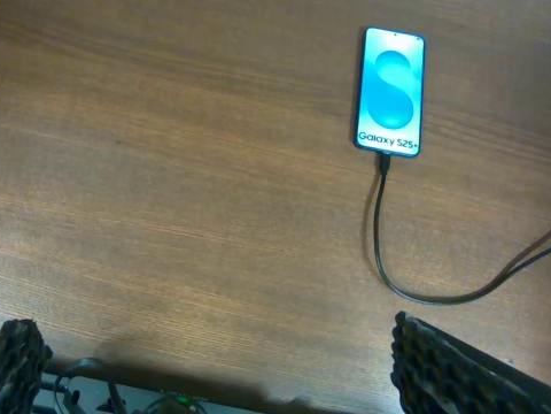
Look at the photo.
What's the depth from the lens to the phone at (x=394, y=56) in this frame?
44.0 centimeters
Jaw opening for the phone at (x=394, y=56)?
7.5 centimeters
